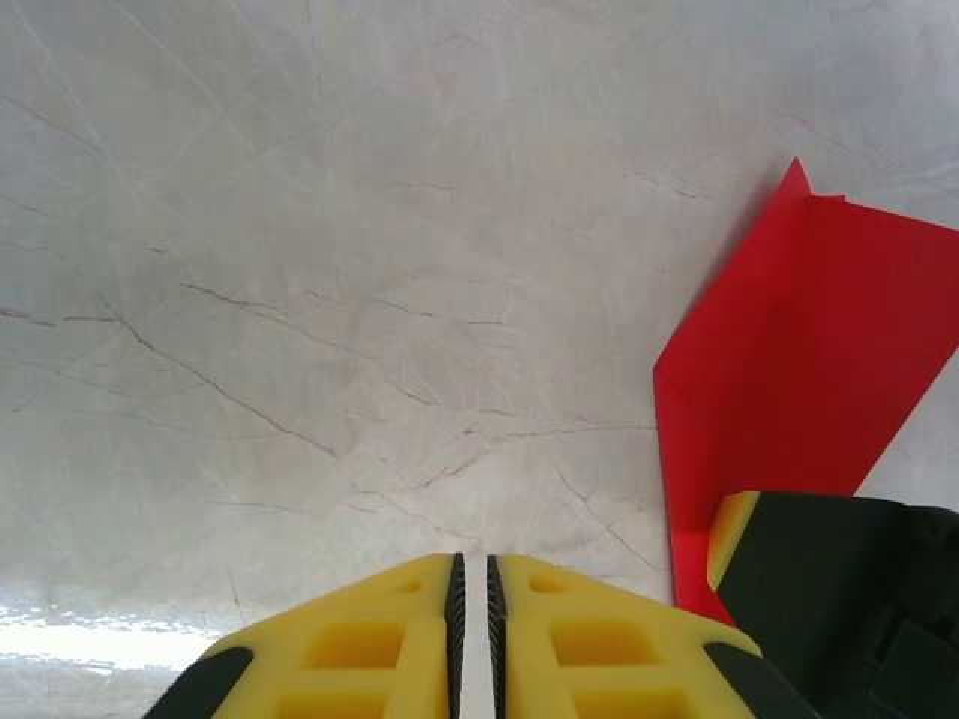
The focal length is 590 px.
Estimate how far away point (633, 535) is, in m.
0.202
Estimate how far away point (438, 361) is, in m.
0.165
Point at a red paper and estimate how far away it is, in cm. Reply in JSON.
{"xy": [803, 358], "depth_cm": 21.4}
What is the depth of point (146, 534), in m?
0.136
